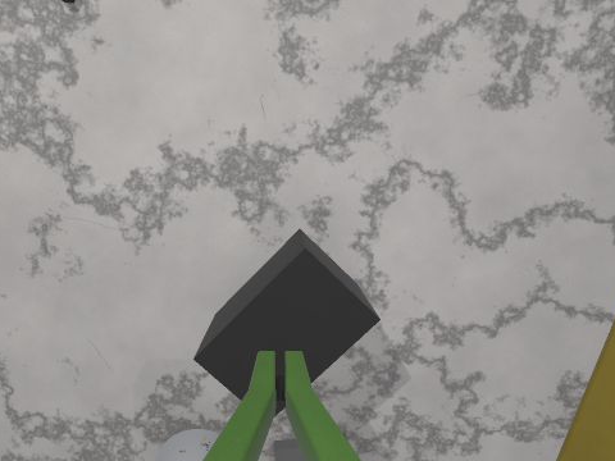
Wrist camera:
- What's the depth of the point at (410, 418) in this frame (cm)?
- 24.8 centimeters
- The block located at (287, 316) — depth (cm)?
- 16.8 centimeters
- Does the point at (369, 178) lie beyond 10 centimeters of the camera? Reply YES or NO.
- YES
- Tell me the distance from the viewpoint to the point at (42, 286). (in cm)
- 21.3 centimeters
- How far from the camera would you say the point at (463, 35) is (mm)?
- 206 millimeters
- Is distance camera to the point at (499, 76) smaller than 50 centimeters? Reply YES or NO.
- YES
